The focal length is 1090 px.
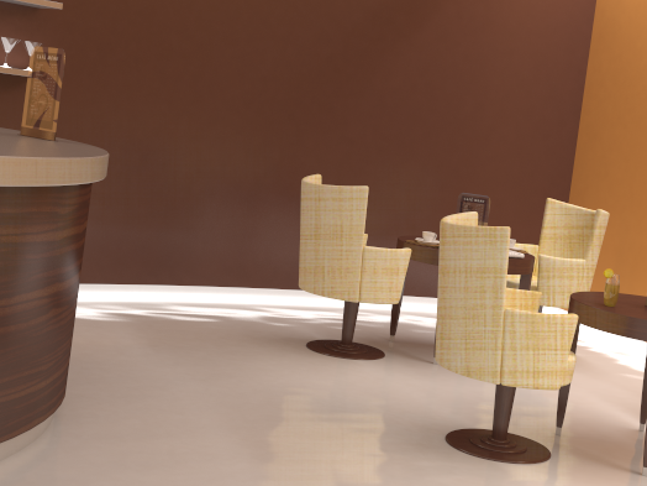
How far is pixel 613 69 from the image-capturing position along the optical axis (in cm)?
834

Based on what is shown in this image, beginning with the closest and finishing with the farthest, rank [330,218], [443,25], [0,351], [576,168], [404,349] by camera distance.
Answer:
[0,351] → [330,218] → [404,349] → [443,25] → [576,168]

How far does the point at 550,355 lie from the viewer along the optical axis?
4621mm

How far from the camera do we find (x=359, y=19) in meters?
7.93

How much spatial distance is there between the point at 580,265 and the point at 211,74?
9.14 feet

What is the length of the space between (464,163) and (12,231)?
5163mm

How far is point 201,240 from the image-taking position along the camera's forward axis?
7634 mm

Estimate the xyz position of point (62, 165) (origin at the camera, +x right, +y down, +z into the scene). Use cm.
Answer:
(-92, -28, 391)

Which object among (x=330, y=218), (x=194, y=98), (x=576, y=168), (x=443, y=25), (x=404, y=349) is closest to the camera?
(x=330, y=218)

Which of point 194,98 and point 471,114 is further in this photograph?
point 471,114

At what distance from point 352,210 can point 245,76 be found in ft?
6.08

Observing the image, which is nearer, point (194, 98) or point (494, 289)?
point (494, 289)

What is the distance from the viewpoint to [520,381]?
462 centimetres

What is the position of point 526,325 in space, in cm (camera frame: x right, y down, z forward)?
(85, 34, 458)

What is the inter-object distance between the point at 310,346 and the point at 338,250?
2.23 feet

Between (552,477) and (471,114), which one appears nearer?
(552,477)

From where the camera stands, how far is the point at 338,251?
6.26m

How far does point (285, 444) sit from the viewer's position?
4.65 meters

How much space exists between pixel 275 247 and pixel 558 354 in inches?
141

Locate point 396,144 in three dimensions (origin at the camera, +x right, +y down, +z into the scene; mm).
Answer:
(554, -745, 8214)

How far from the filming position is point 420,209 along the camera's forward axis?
837 centimetres

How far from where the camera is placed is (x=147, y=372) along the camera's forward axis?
5542 millimetres

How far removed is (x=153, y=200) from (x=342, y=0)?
1.99 metres
